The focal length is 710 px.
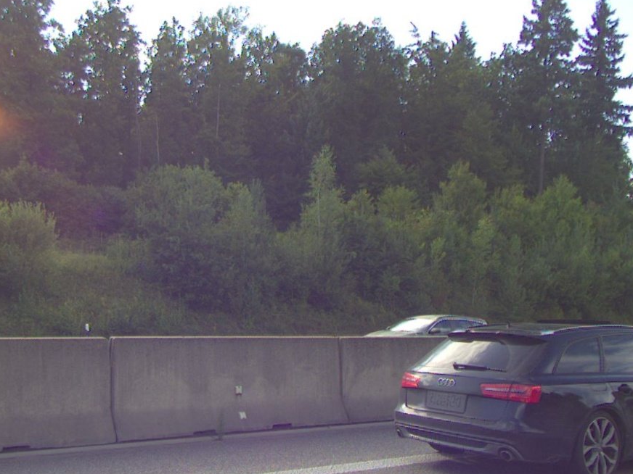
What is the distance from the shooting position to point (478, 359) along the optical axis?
7139 millimetres

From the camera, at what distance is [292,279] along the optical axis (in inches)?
1500

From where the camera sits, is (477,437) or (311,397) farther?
(311,397)

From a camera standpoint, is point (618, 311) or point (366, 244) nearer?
point (366, 244)

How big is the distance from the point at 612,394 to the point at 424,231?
42383mm

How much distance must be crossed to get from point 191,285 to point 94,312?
5.42 metres

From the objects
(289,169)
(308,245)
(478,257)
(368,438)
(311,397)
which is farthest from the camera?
(289,169)

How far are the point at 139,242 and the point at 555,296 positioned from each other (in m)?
30.5

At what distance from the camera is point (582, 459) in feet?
22.8

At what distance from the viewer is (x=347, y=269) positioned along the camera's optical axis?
41892 mm

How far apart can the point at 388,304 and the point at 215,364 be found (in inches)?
1332

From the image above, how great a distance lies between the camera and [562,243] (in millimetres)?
55698

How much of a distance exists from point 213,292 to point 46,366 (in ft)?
88.6

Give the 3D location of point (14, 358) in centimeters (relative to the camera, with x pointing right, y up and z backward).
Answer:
(-323, -124, -719)

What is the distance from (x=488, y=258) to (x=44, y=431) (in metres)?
46.1

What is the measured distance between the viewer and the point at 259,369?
367 inches

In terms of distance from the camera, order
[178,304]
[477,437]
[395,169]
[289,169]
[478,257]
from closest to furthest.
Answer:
[477,437] < [178,304] < [478,257] < [395,169] < [289,169]

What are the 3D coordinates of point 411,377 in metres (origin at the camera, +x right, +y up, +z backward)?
(0.94, -1.38, -7.41)

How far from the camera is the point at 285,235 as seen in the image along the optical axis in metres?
41.5

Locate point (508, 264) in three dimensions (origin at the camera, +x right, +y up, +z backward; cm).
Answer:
(1144, -178, -4656)

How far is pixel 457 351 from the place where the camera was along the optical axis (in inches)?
284

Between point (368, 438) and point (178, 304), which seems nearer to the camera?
point (368, 438)

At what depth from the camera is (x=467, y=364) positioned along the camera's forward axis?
687cm
